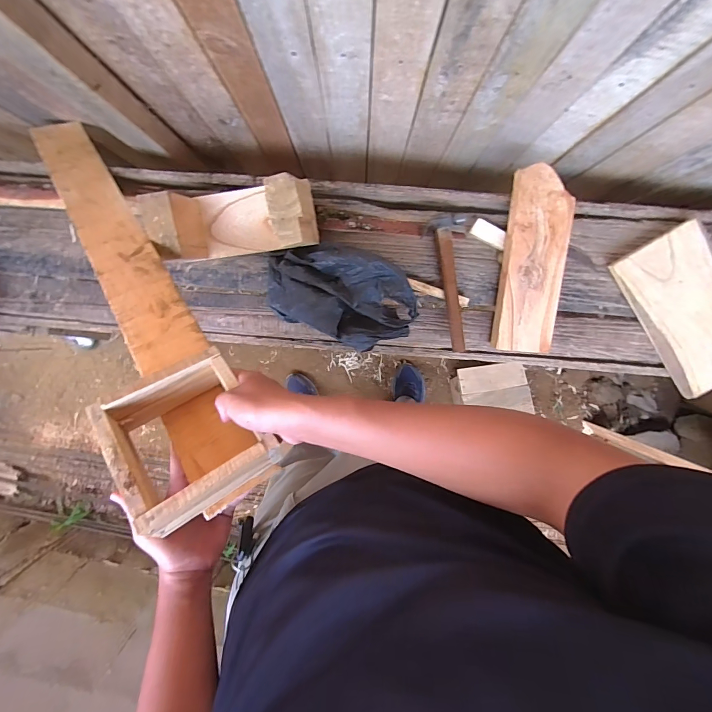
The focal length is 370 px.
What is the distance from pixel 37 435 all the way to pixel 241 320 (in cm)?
129.4

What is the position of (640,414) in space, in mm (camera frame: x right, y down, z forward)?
(1064, 220, 1390)

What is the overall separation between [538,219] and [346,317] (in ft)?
1.38

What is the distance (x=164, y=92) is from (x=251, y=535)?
0.77 m

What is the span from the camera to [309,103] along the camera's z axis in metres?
0.67

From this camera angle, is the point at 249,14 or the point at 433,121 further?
the point at 433,121

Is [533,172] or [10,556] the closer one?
[533,172]

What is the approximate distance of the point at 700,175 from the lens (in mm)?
812

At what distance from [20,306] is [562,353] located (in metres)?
1.14

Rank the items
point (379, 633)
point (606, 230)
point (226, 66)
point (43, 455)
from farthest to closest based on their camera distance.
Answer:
point (43, 455) → point (606, 230) → point (226, 66) → point (379, 633)

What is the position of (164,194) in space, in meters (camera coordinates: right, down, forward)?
(-0.315, -0.266, 0.613)

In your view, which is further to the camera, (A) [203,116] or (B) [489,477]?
(A) [203,116]

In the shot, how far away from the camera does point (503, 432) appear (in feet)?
0.97

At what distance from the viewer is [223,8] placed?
46.9 centimetres

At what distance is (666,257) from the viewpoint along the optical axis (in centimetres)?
73.6

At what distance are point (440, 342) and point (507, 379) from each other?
0.60 metres

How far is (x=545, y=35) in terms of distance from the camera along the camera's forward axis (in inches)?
18.73

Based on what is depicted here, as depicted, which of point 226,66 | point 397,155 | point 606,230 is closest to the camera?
point 226,66

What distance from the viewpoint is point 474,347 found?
80.0 centimetres

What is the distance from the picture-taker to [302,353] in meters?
1.37

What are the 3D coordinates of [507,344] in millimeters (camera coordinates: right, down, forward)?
(308, -23, 755)

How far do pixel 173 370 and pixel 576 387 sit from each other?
4.578 feet

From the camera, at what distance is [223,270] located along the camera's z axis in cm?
77.8
